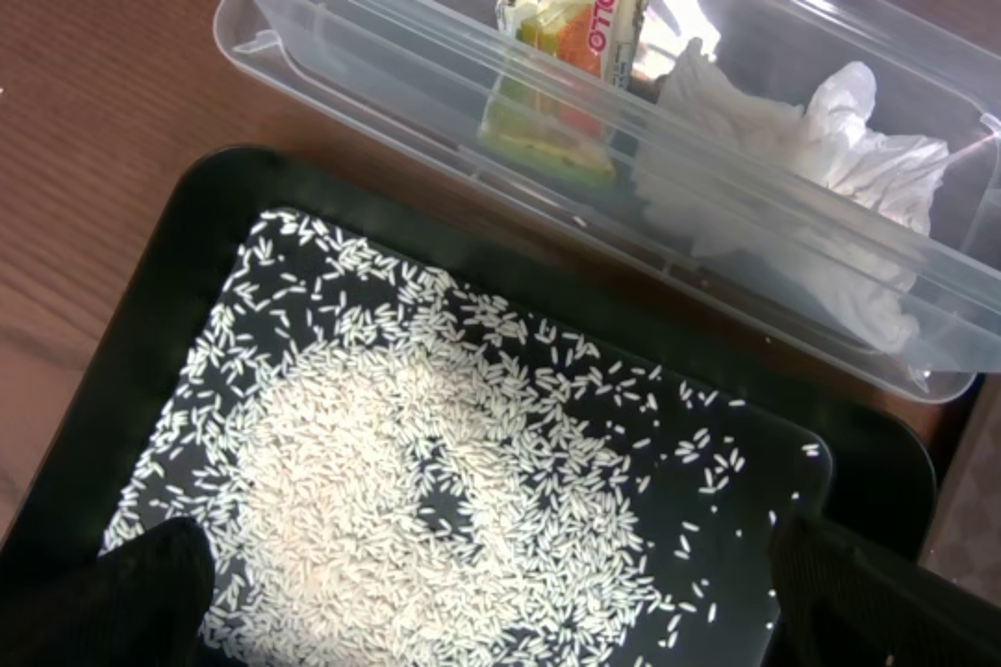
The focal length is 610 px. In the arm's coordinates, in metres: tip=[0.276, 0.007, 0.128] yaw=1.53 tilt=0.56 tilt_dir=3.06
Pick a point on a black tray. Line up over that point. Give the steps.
Black tray: pixel (245, 182)
Where the gripper would land: (472, 461)
Gap right in the image ≈ -0.085 m
Gap up in the image ≈ 0.102 m
Image right, in the arm's axes = (cos(yaw), sin(yaw)) = (cos(1.53), sin(1.53)) = (0.041, 0.999)
Image up, in the arm's axes = (-sin(yaw), cos(yaw)) = (-0.999, 0.041)
Move = gap right · image right + gap up · image up = -0.085 · (0.041, 0.999) + 0.102 · (-0.999, 0.041) = (-0.105, -0.081) m
Goal = tip + move = (0.276, 0.007) + (-0.105, -0.081) = (0.171, -0.074) m
Distance to move = √((-0.105)² + (-0.081)²) = 0.133 m
Lined up already (within 0.02 m)? 0.133 ≥ 0.02, so no
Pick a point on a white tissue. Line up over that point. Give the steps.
White tissue: pixel (875, 167)
Where the gripper would land: (472, 461)
Gap right in the image ≈ 0.138 m
Gap up in the image ≈ 0.105 m
Image right, in the arm's axes = (cos(yaw), sin(yaw)) = (cos(1.53), sin(1.53)) = (0.041, 0.999)
Image up, in the arm's axes = (-sin(yaw), cos(yaw)) = (-0.999, 0.041)
Move = gap right · image right + gap up · image up = 0.138 · (0.041, 0.999) + 0.105 · (-0.999, 0.041) = (-0.099, 0.142) m
Goal = tip + move = (0.276, 0.007) + (-0.099, 0.142) = (0.177, 0.149) m
Distance to move = √((-0.099)² + 0.142²) = 0.173 m
Lined up already (within 0.02 m)? 0.173 ≥ 0.02, so no
